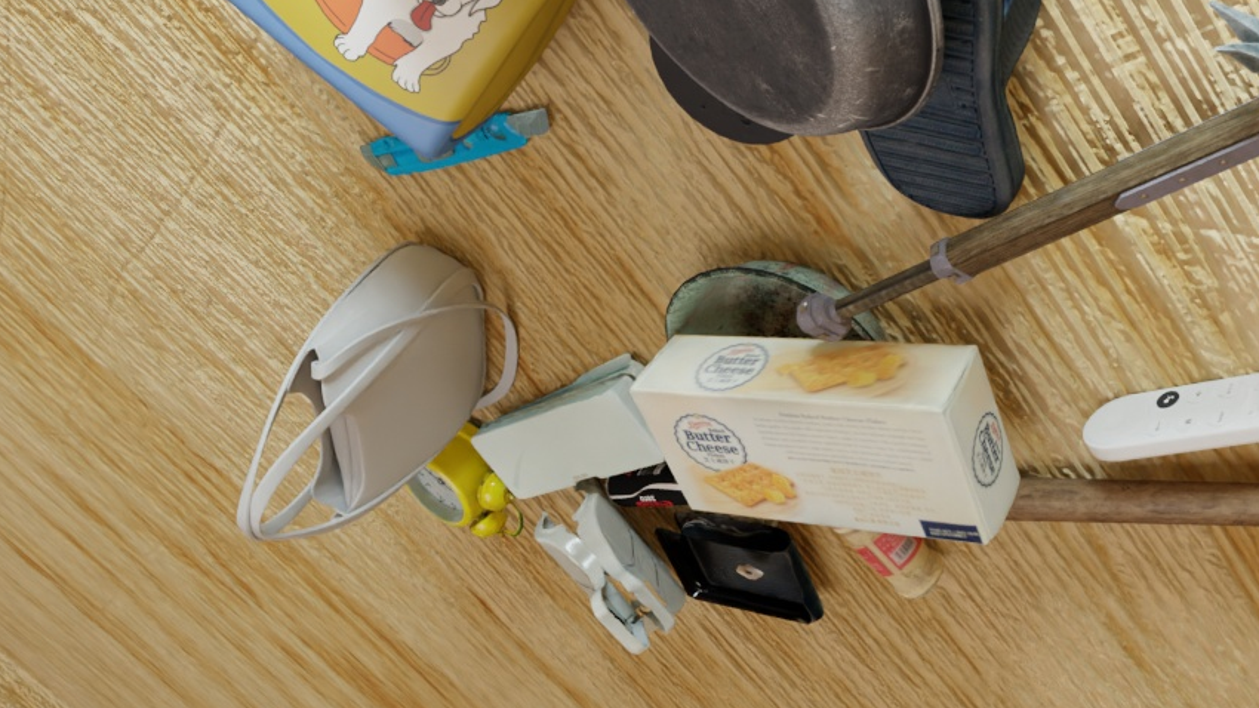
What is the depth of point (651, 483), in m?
0.987
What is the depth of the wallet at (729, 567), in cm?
100.9
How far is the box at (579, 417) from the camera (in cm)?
99.4
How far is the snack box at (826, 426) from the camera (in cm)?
78.7
